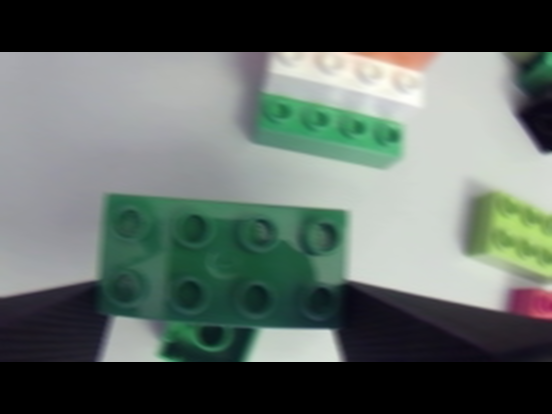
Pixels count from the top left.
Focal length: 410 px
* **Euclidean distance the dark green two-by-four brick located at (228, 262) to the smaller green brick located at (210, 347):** 50mm.
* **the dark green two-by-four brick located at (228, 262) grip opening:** 33mm.
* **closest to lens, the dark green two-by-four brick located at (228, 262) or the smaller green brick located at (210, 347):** The dark green two-by-four brick.
